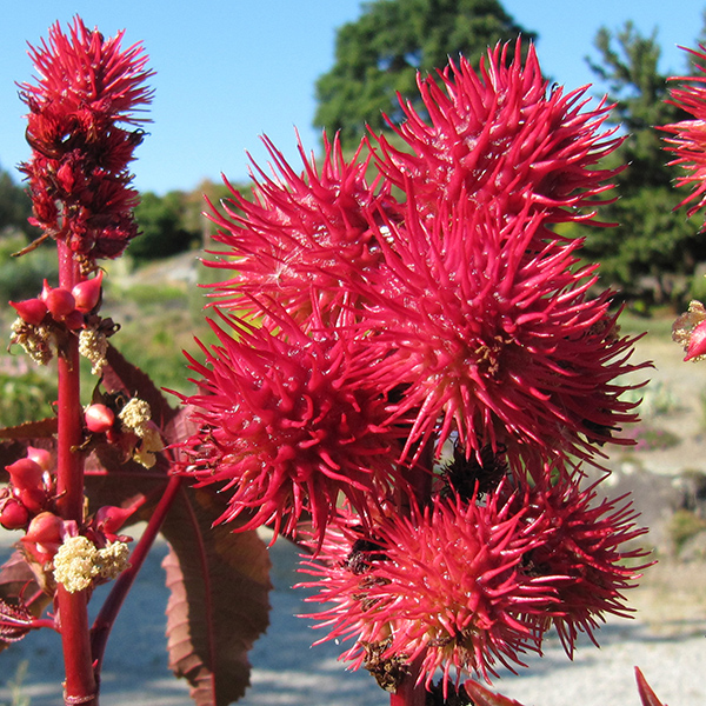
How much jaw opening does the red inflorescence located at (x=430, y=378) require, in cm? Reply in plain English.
Roughly 6.0 cm.
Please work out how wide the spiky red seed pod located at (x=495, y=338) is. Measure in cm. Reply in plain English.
Somewhere near 4.0 cm.
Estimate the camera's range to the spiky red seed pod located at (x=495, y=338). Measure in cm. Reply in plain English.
Roughly 13.6 cm from the viewpoint.
